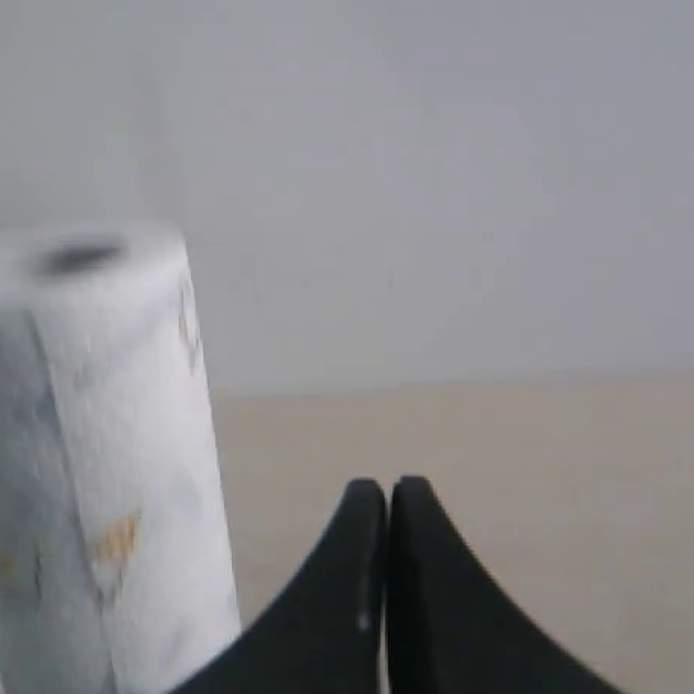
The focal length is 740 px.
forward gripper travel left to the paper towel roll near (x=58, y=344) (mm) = 93
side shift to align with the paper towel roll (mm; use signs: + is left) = 91
